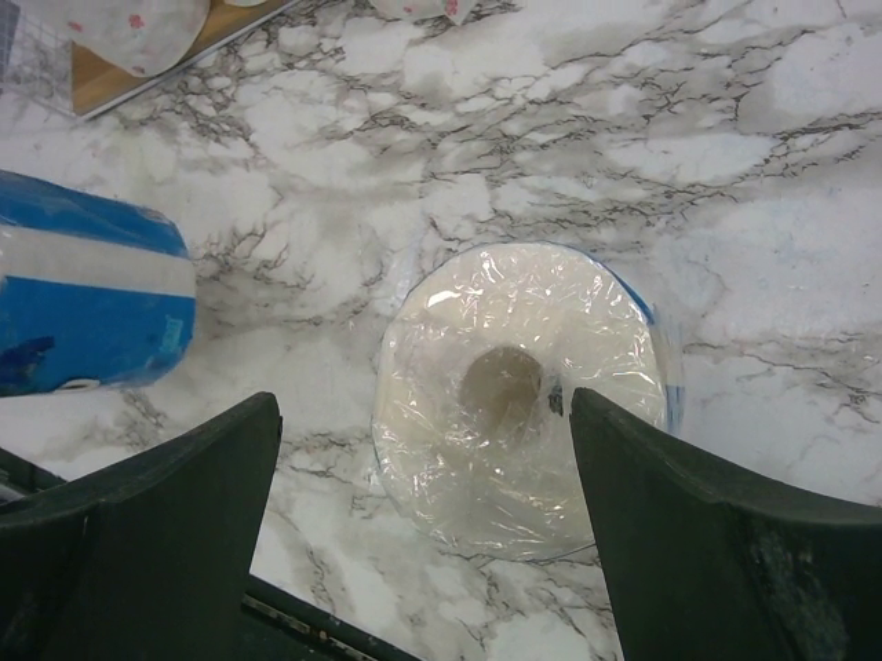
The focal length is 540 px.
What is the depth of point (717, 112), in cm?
26.5
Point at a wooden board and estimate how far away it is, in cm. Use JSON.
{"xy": [99, 83], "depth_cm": 45.9}
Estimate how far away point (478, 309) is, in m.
0.193
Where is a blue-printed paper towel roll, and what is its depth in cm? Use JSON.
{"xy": [97, 269], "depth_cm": 25.0}
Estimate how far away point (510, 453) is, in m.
0.181
